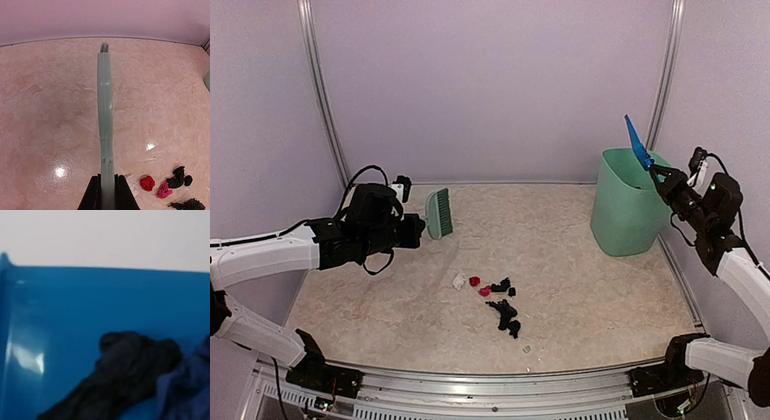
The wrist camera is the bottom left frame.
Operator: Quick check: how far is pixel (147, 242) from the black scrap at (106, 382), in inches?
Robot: 15.1 inches
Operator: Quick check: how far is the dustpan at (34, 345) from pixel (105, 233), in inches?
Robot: 14.8 inches
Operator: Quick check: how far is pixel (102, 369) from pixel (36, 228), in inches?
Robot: 16.9 inches
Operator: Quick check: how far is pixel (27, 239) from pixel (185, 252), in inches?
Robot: 9.2 inches
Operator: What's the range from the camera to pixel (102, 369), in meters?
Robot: 0.146 meters
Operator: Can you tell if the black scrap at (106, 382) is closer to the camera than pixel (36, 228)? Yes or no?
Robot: yes
